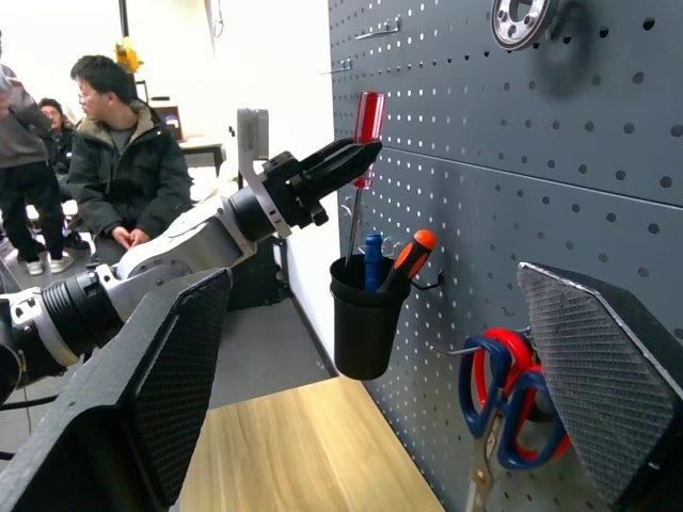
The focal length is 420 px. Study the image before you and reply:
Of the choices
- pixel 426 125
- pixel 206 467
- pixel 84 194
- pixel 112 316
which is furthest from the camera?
pixel 84 194

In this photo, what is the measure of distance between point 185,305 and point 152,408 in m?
0.02

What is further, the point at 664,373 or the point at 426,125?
the point at 426,125

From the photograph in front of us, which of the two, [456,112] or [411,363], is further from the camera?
[411,363]

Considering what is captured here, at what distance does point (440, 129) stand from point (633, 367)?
340 millimetres

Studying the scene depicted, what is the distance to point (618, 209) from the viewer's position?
22.6 centimetres

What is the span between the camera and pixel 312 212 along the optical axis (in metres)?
0.37

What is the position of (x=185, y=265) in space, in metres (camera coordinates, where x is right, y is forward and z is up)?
(-0.117, 0.328, -0.007)

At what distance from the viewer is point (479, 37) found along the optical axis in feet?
1.00

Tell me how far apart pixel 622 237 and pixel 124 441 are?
253mm

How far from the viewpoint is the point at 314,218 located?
38.2cm

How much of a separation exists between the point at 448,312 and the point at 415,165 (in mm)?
151

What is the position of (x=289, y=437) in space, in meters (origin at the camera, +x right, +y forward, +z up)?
(-0.063, 0.577, -0.251)

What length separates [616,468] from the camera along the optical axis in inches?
2.76

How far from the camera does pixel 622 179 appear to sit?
222 mm

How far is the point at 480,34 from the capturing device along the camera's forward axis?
0.996 feet

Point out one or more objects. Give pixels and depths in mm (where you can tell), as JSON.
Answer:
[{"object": "orange-black screwdriver", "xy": [411, 257], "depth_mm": 411}, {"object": "black cup", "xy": [365, 320], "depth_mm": 423}, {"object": "blue screwdriver", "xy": [371, 259], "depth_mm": 445}, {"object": "seated person", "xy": [122, 159]}]

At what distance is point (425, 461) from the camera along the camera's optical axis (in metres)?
0.52
